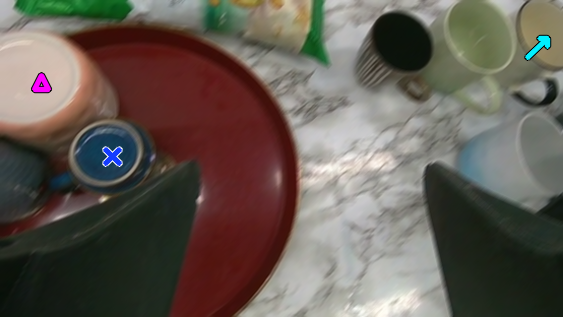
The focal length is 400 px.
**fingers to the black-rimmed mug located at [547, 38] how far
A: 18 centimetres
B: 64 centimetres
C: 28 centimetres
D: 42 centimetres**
D: 42 centimetres

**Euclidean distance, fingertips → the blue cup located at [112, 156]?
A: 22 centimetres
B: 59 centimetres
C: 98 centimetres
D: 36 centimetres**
A: 22 centimetres

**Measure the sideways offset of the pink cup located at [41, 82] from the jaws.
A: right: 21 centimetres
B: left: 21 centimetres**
B: left: 21 centimetres

